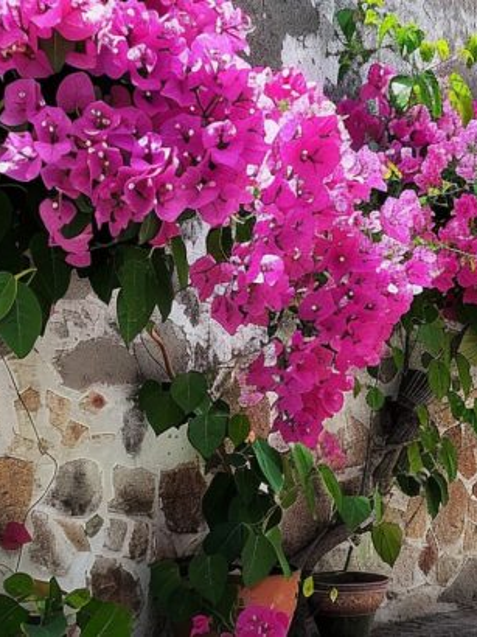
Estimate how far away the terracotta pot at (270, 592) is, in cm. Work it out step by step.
Edges: (240, 594), (298, 594)
Physical size ≈ 17.6 cm
Size in the image = 298 - 240 = 58 px
Focal length ≈ 1170 px
Distance from the camera = focal length * physical size / size in the image = 1170 * 17.6 / 58 = 355.0 cm
